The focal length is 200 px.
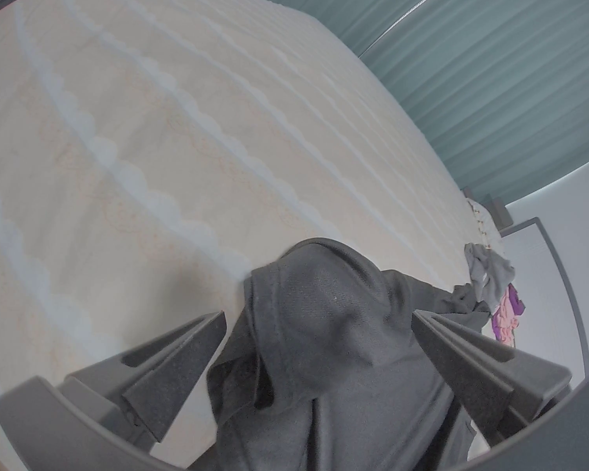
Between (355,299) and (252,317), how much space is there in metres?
0.080

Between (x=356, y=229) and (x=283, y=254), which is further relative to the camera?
(x=356, y=229)

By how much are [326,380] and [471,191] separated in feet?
6.321

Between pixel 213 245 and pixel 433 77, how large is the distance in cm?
156.6

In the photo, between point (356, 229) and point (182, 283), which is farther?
point (356, 229)

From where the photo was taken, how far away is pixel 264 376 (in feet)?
0.341

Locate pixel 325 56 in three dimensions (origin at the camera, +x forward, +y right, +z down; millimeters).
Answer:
(419, 69, -481)

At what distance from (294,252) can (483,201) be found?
2.025 meters

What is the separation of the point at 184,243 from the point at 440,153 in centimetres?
170.4

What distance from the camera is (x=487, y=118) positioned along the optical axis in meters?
0.862

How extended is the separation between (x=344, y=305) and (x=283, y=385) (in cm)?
6.8

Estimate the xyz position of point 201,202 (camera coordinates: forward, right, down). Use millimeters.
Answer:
(123, -59, -20)

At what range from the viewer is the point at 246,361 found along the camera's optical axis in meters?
0.102

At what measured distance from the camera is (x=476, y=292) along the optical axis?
0.410 metres

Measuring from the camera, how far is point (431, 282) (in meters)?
0.270

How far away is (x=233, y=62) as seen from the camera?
188 mm

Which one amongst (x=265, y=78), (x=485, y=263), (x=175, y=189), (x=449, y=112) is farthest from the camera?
(x=449, y=112)

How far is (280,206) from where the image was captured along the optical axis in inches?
6.23

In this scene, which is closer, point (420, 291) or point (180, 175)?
point (180, 175)

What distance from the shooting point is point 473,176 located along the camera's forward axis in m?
1.193

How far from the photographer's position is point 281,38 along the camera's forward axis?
304 millimetres

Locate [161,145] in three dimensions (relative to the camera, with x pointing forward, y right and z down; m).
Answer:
(0.117, -0.091, -0.058)

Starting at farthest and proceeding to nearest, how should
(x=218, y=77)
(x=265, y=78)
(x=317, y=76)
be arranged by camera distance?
(x=317, y=76) → (x=265, y=78) → (x=218, y=77)
